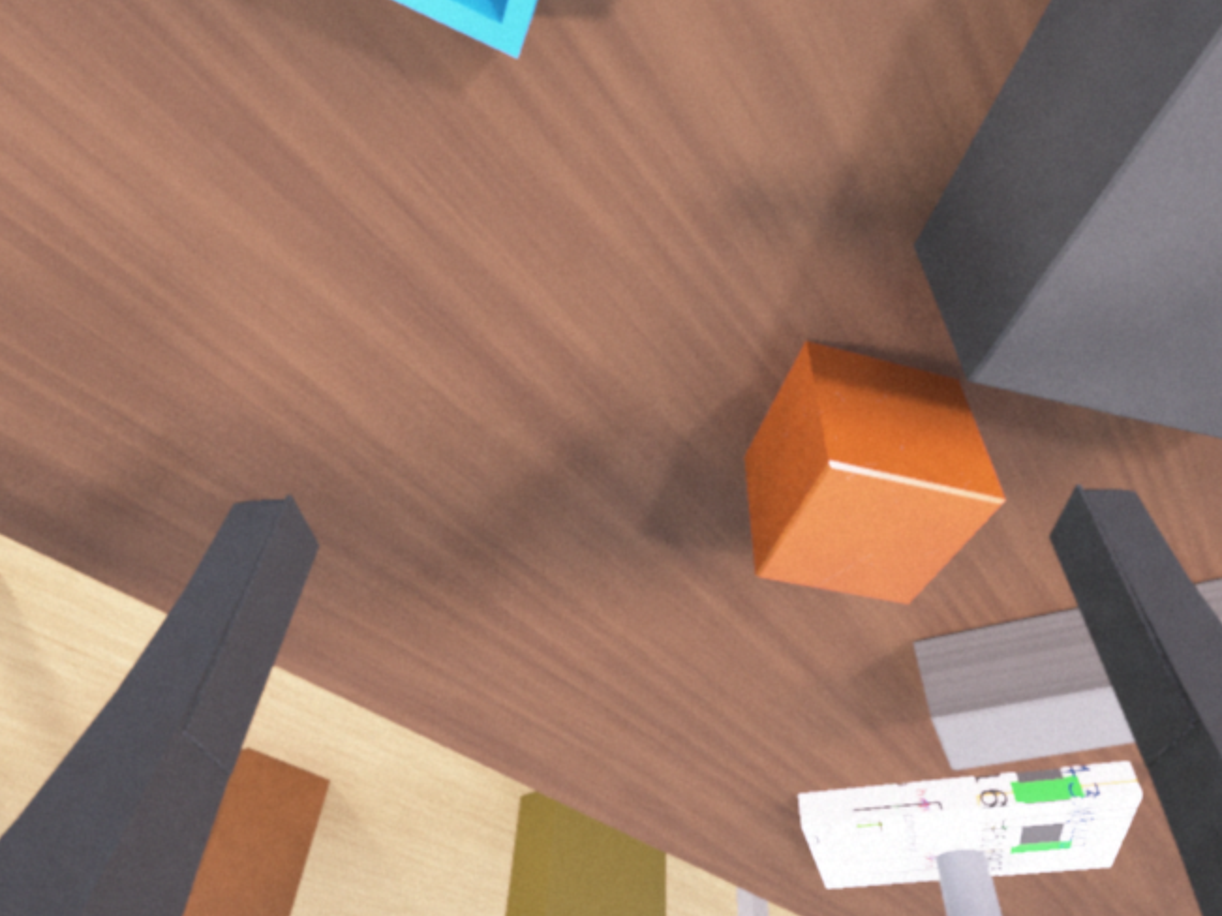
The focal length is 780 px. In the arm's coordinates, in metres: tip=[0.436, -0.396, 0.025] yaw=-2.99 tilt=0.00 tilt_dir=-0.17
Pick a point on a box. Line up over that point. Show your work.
Box: at (1162, 207)
Where the gripper would land: (677, 173)
Offset right in the picture ~ 0.081 m
Offset up in the picture ~ 0.019 m (measured parallel to the ground, though from here the point appears below the landing spot)
Picture right, in the arm's axes = (cos(yaw), sin(yaw)) = (cos(-2.99), sin(-2.99)) = (-0.989, -0.151)
Picture up, in the arm's axes = (-sin(yaw), cos(yaw)) = (0.151, -0.989)
Move = offset right * picture right + offset up * picture up = 0.081 * (-0.989, -0.151) + 0.019 * (0.151, -0.989) = (-0.077, -0.031) m
Target = tip + move = (0.436, -0.396) + (-0.077, -0.031) = (0.359, -0.427) m
Distance to move = sqrt((-0.077)**2 + (-0.031)**2) = 0.083 m
Lined up to begin with (within 0.02 m)? 0.083 >= 0.02, so no
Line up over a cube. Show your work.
Cube: at (866, 475)
Where the gripper would land: (677, 173)
Offset right in the picture ~ 0.044 m
Offset up in the picture ~ -0.052 m
Picture right, in the arm's axes = (cos(yaw), sin(yaw)) = (cos(-2.99), sin(-2.99)) = (-0.989, -0.151)
Picture up, in the arm's axes = (-sin(yaw), cos(yaw)) = (0.151, -0.989)
Move = offset right * picture right + offset up * picture up = 0.044 * (-0.989, -0.151) + (-0.052) * (0.151, -0.989) = (-0.051, 0.045) m
Target = tip + move = (0.436, -0.396) + (-0.051, 0.045) = (0.385, -0.351) m
Distance to move = sqrt((-0.051)**2 + 0.045**2) = 0.068 m
Lined up to begin with (within 0.02 m)? 0.068 >= 0.02, so no
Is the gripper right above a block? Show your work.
Block: at (1067, 687)
Where the gripper would land: (677, 173)
Offset right in the picture ~ 0.145 m
Offset up in the picture ~ -0.186 m
Picture right, in the arm's axes = (cos(yaw), sin(yaw)) = (cos(-2.99), sin(-2.99)) = (-0.989, -0.151)
Picture up, in the arm's axes = (-sin(yaw), cos(yaw)) = (0.151, -0.989)
Move = offset right * picture right + offset up * picture up = 0.145 * (-0.989, -0.151) + (-0.186) * (0.151, -0.989) = (-0.171, 0.162) m
Target = tip + move = (0.436, -0.396) + (-0.171, 0.162) = (0.265, -0.234) m
Distance to move = sqrt((-0.171)**2 + 0.162**2) = 0.236 m
Lined up (within 0.02 m)? 0.236 >= 0.02, so no
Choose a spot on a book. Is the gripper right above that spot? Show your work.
Book: at (971, 817)
Where the gripper would land: (677, 173)
Offset right in the picture ~ 0.160 m
Offset up in the picture ~ -0.364 m
Picture right, in the arm's axes = (cos(yaw), sin(yaw)) = (cos(-2.99), sin(-2.99)) = (-0.989, -0.151)
Picture up, in the arm's axes = (-sin(yaw), cos(yaw)) = (0.151, -0.989)
Move = offset right * picture right + offset up * picture up = 0.160 * (-0.989, -0.151) + (-0.364) * (0.151, -0.989) = (-0.213, 0.336) m
Target = tip + move = (0.436, -0.396) + (-0.213, 0.336) = (0.223, -0.060) m
Distance to move = sqrt((-0.213)**2 + 0.336**2) = 0.398 m
Lined up (within 0.02 m)? 0.398 >= 0.02, so no
